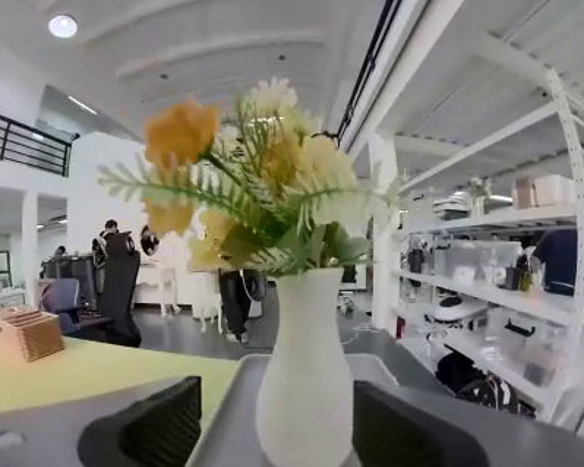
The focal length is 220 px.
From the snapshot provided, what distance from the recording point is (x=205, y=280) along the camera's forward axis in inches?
117.64

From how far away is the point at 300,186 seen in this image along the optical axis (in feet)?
0.452

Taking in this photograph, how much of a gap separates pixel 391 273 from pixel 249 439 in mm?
2590

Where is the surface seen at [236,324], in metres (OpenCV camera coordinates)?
(-0.589, 0.958, 2.169)

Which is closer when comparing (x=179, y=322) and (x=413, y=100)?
(x=413, y=100)

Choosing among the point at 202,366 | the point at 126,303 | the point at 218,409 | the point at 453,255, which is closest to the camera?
the point at 218,409

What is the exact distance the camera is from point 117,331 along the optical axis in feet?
3.601

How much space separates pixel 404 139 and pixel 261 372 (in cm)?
368.4

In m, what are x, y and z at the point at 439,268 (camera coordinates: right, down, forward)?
(1.225, 0.249, 1.659)

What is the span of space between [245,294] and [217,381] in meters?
2.043

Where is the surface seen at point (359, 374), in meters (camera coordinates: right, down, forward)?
(0.134, 0.260, 0.360)

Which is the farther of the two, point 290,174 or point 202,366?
point 202,366

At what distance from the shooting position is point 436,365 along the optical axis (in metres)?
1.567

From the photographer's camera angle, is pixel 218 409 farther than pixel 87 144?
No

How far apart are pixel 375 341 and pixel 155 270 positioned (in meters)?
3.551

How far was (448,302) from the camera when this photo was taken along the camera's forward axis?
1.498 m

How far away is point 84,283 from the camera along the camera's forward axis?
8.759 ft

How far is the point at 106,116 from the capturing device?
4.757 meters

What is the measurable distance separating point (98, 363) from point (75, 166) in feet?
17.470

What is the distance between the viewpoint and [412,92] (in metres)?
1.814

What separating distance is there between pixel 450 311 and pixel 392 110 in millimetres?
1951

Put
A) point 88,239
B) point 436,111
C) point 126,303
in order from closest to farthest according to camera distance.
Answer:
point 126,303, point 436,111, point 88,239

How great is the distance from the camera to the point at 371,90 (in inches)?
89.01
